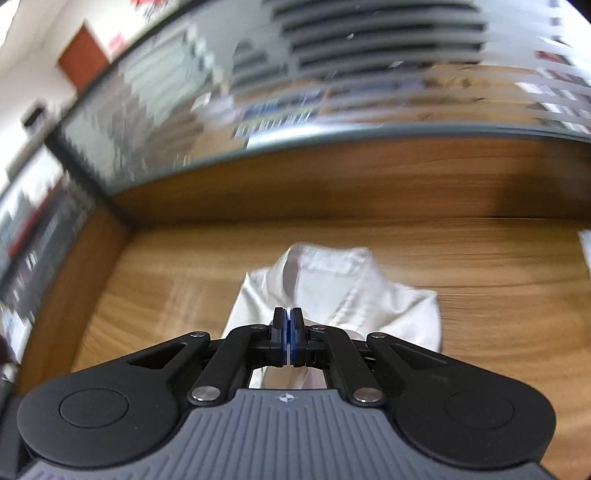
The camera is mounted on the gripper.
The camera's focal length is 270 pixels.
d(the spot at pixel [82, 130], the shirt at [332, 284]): 55.8 cm
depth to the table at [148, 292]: 52.3 cm
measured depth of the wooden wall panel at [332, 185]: 36.5 cm
